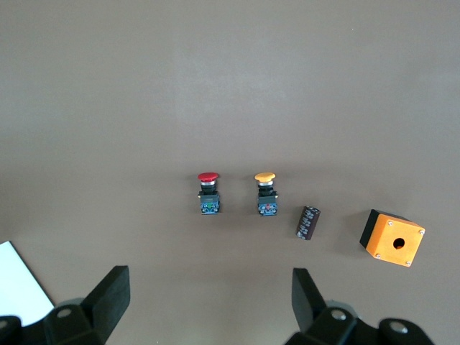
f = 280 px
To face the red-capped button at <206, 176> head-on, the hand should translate 34 mm to the left and 11 mm up.
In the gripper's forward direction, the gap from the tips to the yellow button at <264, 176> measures 363 mm.
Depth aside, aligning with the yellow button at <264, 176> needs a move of 75 mm to the right and 12 mm up.
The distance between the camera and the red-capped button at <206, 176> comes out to 531 mm.
